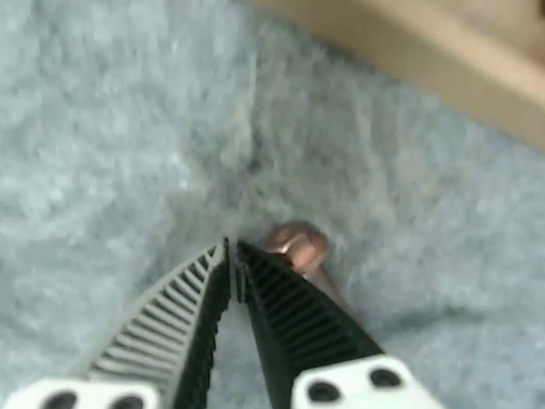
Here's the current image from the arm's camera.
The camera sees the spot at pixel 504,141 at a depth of 13.6 centimetres.
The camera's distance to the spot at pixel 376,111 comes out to 13.1 centimetres.
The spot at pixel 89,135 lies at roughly 12.2 centimetres from the camera.
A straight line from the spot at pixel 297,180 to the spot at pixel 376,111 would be 3.4 centimetres long.
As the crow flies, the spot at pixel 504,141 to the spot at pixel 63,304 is 15.6 centimetres.
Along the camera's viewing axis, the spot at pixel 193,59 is 12.3 centimetres out.
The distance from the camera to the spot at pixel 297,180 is 13.3 centimetres.
